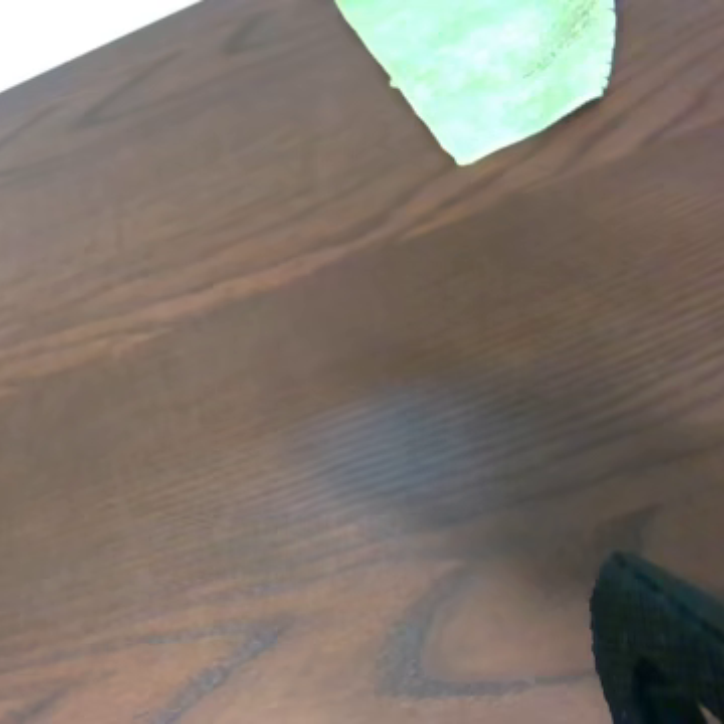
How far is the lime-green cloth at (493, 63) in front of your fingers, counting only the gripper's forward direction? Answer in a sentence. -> Counting only the direction the gripper points, the lime-green cloth is ahead of the jaw tips by 0.381 metres.
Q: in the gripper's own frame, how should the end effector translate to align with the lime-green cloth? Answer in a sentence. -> The in-plane displacement between the gripper axis and the lime-green cloth amounts to 0.138 metres right and 0.071 metres up.
